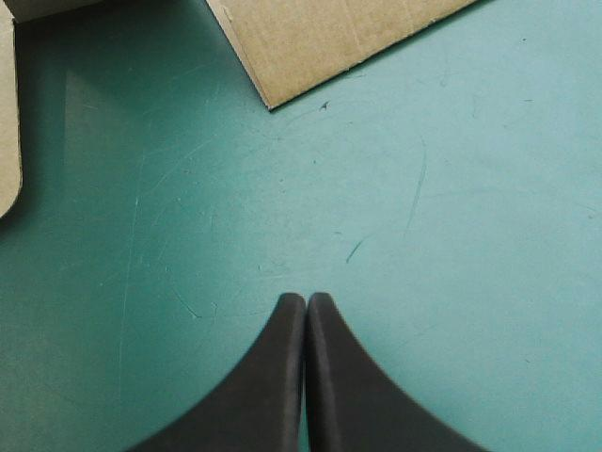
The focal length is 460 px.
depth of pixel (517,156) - 0.225 metres
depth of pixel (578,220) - 0.213 metres
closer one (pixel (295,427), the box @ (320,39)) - pixel (295,427)
